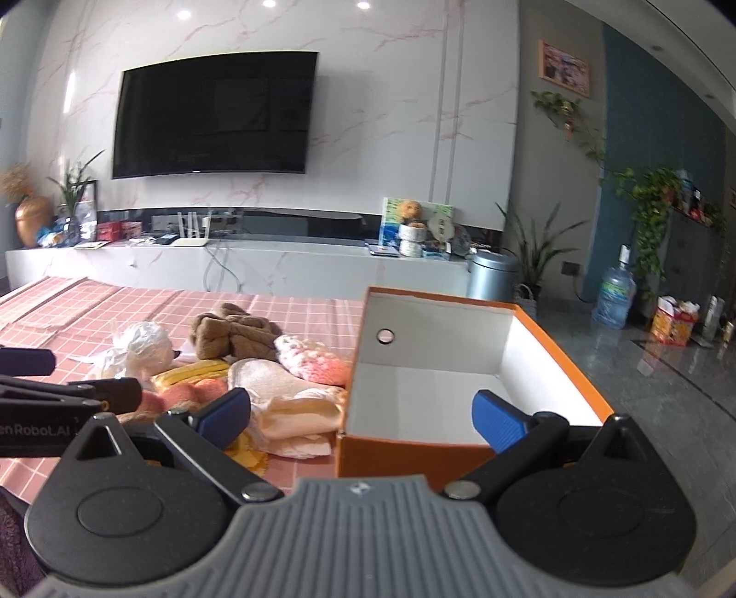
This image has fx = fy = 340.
Query: How much more remote from the camera is the empty orange box at (460, 368) than the surface at (198, 318)?
Result: Approx. 8.1 cm
Query: closer to camera: the surface at (341, 447) or the peach cloth at (294, 422)?
Result: The surface at (341, 447)
Query: Work out how far the plush at (234, 335) is from the camera's viewpoint.
Result: Approx. 41.4 cm
Query: How far off is the surface at (414, 459) from whoever took this picture?
Result: Approx. 18.9 cm
